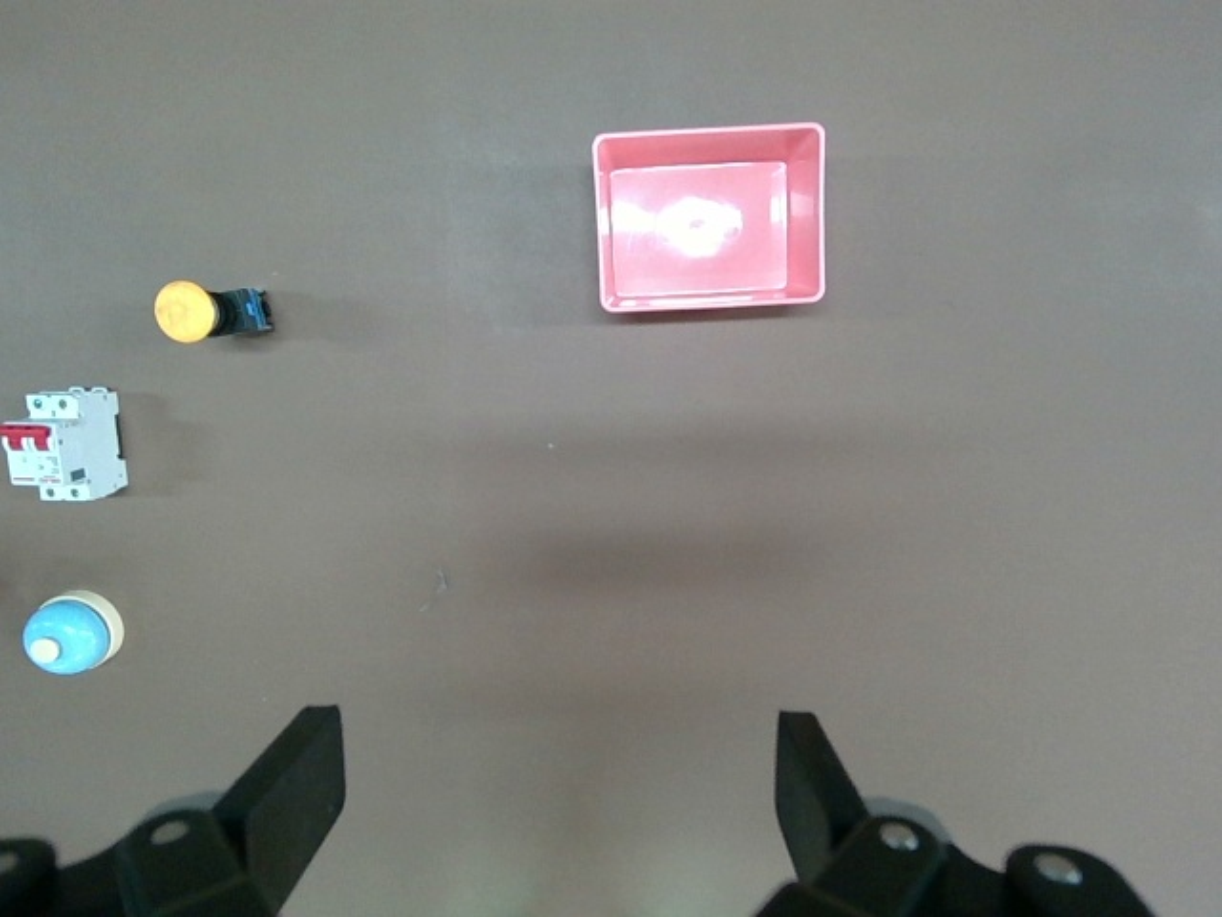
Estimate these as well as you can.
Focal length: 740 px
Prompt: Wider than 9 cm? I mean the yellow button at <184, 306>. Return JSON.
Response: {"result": false}

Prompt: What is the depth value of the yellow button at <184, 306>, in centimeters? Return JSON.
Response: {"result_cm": 46.8}

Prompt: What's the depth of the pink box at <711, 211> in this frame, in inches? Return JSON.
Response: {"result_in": 20.9}

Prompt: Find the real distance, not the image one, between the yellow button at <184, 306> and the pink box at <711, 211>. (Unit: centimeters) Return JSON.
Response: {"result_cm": 35.9}

